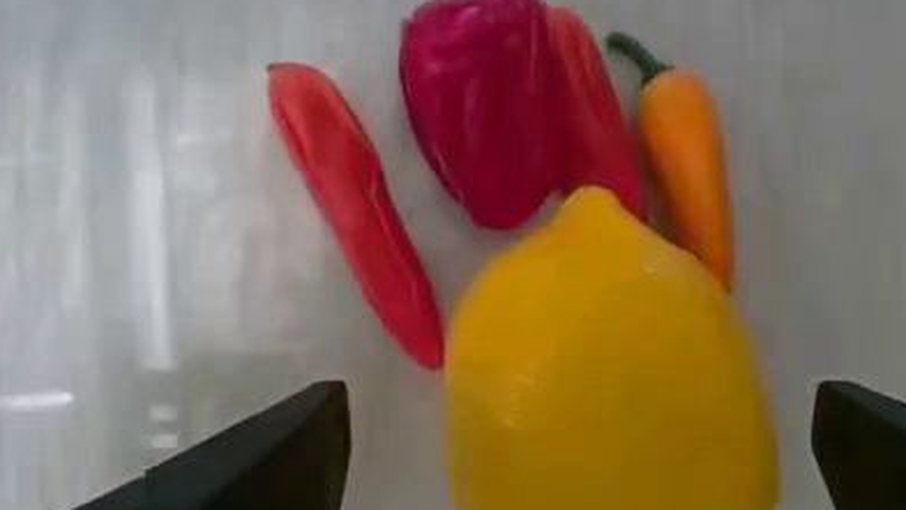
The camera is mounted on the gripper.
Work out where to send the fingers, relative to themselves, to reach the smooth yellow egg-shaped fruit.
right: 0.1 cm / up: 1.2 cm / back: 1.6 cm

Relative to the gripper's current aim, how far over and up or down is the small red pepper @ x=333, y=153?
left: 4.0 cm / up: 3.6 cm

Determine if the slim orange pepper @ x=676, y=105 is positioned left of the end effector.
no

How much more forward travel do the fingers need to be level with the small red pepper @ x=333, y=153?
around 2.4 cm

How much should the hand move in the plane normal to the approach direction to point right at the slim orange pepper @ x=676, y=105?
right: 1.8 cm / up: 4.2 cm

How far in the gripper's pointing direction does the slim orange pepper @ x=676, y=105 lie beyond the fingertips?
around 3.9 cm

